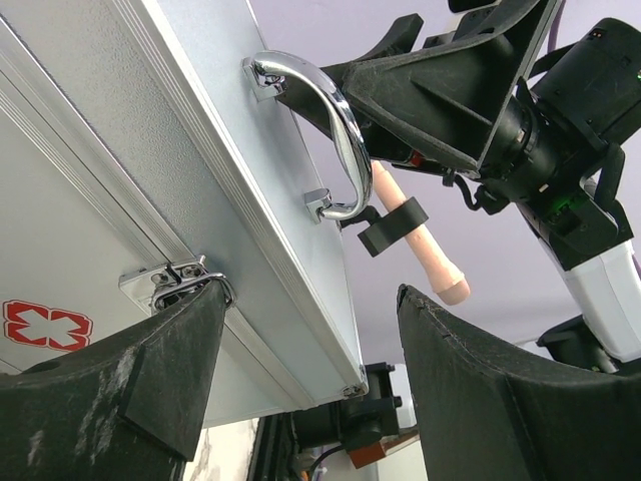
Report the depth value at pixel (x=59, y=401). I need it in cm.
Roughly 6.1 centimeters from the viewpoint.
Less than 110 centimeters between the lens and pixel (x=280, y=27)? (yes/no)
yes
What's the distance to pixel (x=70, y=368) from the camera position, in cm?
Somewhere near 7.4 centimeters.
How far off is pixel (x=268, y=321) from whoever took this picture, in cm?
Depth: 17.2 centimeters.
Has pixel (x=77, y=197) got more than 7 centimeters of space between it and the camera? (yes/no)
yes
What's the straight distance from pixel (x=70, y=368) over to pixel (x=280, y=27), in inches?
Approximately 24.0 inches.
